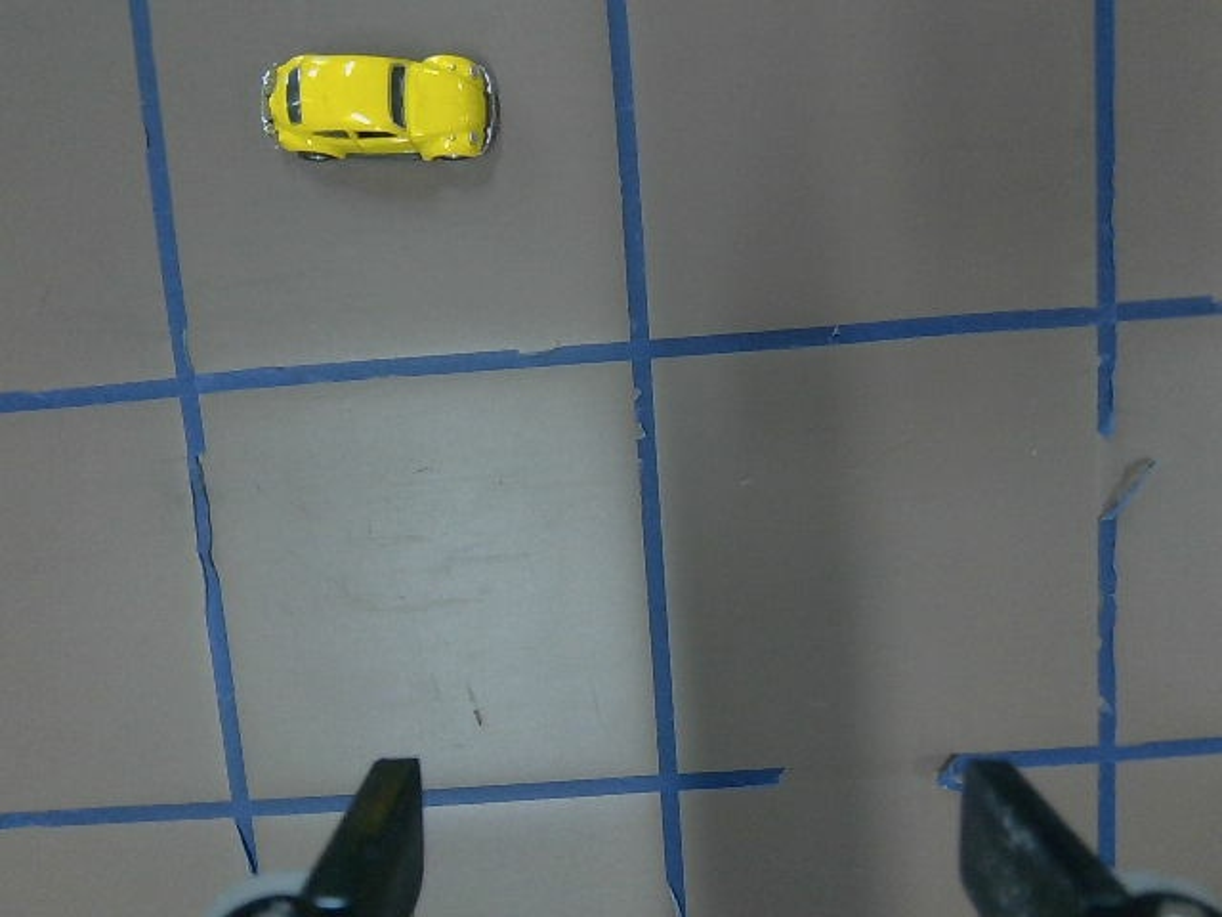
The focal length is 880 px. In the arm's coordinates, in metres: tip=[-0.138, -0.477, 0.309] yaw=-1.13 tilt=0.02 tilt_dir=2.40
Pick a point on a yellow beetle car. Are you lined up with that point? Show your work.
Yellow beetle car: pixel (379, 106)
Going straight down, the gripper lands at: (652, 500)
Error right in the image ≈ -0.130 m
Error up in the image ≈ 0.197 m
Image right, in the arm's axes = (cos(yaw), sin(yaw)) = (cos(-1.13), sin(-1.13)) = (0.427, -0.904)
Image up, in the arm's axes = (-sin(yaw), cos(yaw)) = (0.904, 0.427)
Move = error right × image right + error up × image up = -0.130 × (0.427, -0.904) + 0.197 × (0.904, 0.427) = (0.123, 0.202) m
Target = tip + move = (-0.138, -0.477) + (0.123, 0.202) = (-0.015, -0.275) m
Distance to move = √(0.123² + 0.202²) = 0.237 m
Lined up (within 0.02 m)? 0.237 ≥ 0.02, so no
